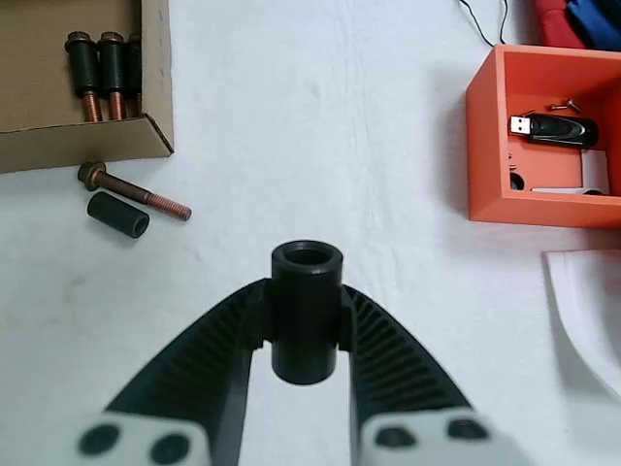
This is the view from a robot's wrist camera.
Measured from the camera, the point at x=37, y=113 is 12.2 inches away.
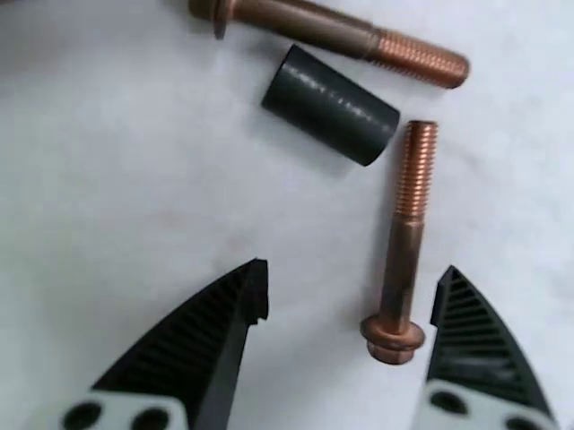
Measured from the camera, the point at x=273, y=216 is 5.2 inches away.
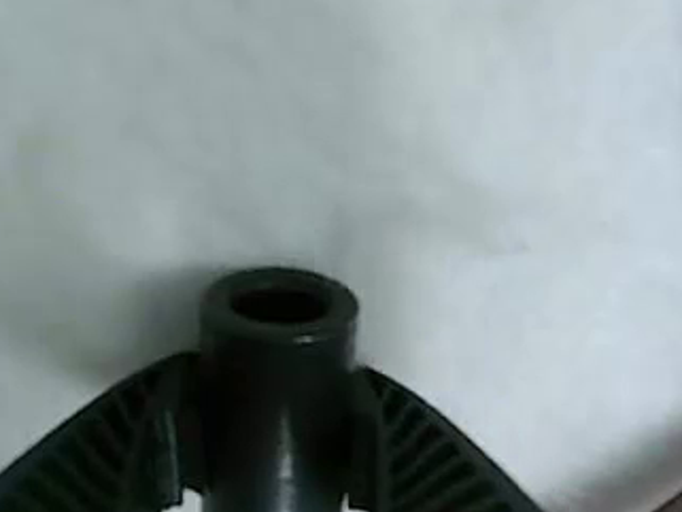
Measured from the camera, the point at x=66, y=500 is 4.0 inches away.
